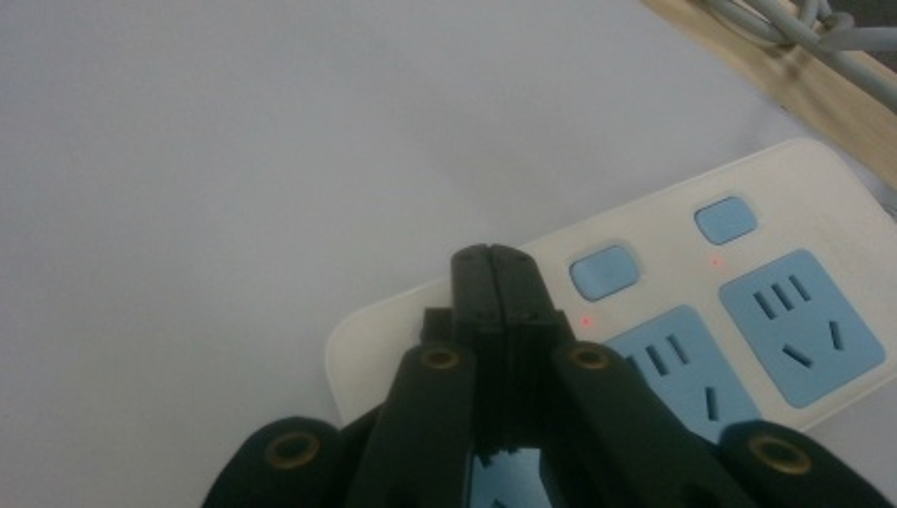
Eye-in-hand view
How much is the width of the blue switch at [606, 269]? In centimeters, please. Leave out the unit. 1.1
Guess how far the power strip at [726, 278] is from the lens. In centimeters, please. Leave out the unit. 12.4
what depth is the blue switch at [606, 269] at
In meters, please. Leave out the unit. 0.121
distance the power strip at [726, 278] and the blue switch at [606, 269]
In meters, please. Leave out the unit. 0.034
